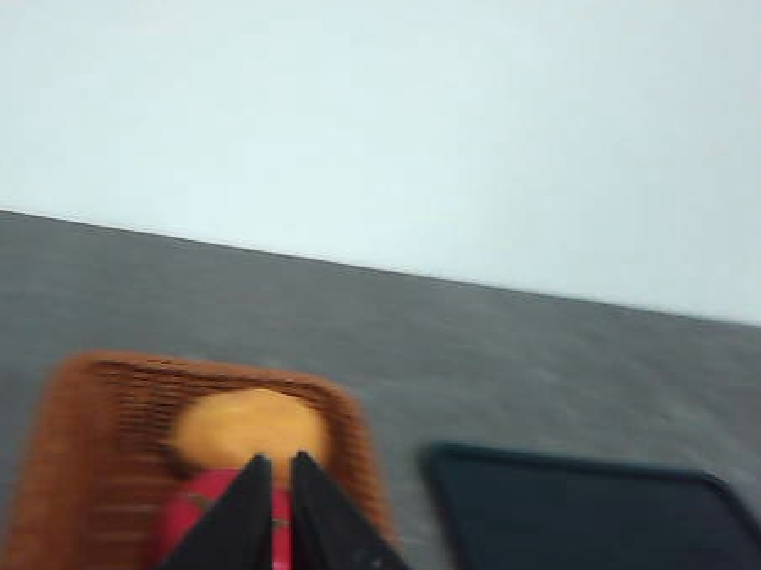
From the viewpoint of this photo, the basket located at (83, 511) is 17.2 inches away.
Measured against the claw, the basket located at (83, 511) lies left.
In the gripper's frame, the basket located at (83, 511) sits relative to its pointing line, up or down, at 7.8 inches down.
